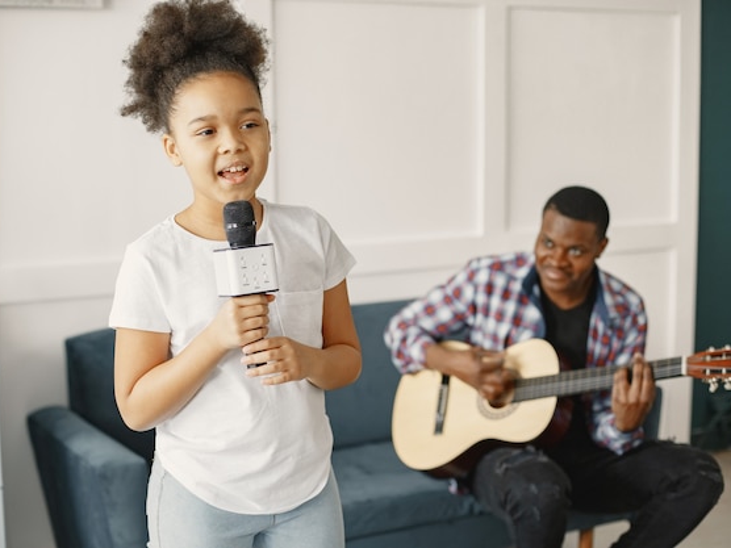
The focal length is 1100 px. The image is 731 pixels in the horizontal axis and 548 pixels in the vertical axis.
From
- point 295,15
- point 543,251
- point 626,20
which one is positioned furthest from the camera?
point 626,20

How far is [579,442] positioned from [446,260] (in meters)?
0.98

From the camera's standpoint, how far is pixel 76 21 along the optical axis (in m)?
2.98

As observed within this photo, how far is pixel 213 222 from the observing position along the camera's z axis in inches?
55.8

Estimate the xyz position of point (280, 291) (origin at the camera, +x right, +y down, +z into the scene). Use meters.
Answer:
(-0.11, 0.02, 1.43)

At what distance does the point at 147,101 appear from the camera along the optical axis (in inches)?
57.6

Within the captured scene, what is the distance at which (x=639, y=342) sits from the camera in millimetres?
2808

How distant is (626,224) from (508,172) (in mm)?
566

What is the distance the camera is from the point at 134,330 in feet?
4.46

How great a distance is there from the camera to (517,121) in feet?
12.3

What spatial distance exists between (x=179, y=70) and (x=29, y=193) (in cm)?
170

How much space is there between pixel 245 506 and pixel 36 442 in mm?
1741

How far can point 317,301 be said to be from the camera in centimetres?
146

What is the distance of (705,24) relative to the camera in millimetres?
4102

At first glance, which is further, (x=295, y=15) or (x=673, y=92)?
(x=673, y=92)

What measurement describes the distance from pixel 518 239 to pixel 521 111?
439 millimetres

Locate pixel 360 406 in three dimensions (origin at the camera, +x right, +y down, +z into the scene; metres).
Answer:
(-0.01, 0.39, 3.25)

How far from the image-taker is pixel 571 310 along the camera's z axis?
2.84 m

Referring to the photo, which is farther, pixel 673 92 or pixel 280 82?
pixel 673 92

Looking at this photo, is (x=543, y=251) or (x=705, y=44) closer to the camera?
(x=543, y=251)

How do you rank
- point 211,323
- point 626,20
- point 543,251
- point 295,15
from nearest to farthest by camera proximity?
point 211,323, point 543,251, point 295,15, point 626,20

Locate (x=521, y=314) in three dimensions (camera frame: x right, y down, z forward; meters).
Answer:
(0.40, 0.10, 2.81)

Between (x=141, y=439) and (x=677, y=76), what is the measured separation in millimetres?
2372
